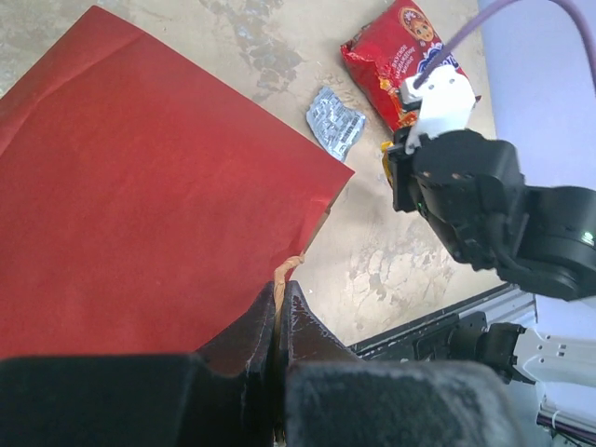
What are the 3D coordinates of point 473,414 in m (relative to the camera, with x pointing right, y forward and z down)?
(0.014, 0.030, 0.016)

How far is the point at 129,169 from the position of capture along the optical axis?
237mm

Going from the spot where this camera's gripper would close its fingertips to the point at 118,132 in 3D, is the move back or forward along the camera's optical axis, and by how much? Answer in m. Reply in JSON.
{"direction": "forward", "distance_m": 0.091}

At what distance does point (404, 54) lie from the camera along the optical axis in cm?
55.2

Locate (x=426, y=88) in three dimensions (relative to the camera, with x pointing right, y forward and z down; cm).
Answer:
(11.2, 32.7, -12.6)

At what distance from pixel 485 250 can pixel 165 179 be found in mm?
262

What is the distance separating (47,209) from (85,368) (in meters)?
0.225

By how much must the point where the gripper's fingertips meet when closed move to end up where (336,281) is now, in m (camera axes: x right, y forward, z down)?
(0.059, 0.394, 0.057)

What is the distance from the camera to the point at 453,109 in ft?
1.063

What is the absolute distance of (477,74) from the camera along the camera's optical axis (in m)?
0.763

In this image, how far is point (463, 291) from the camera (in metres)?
0.698

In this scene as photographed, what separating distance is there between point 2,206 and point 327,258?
39.3 cm

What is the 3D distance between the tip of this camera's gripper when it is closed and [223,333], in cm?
6.0

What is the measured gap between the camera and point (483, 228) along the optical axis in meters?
0.289

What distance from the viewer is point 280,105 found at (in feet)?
1.663

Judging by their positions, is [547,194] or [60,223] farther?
[547,194]

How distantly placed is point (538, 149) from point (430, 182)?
644 mm

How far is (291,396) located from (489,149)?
0.273 meters

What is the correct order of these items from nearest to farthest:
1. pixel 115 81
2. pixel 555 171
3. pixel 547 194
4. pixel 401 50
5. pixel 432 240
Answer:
pixel 115 81 → pixel 547 194 → pixel 401 50 → pixel 432 240 → pixel 555 171

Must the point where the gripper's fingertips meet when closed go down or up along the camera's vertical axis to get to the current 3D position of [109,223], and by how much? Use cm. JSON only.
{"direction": "up", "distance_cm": 2.7}

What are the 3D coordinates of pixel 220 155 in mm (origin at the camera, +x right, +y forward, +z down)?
(-59, 260, -51)

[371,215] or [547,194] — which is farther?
[371,215]

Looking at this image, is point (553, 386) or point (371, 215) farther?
point (553, 386)

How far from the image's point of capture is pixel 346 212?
55.9 cm

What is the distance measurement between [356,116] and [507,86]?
45.9 cm

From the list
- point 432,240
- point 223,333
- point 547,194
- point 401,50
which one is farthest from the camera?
point 432,240

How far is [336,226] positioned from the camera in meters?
0.547
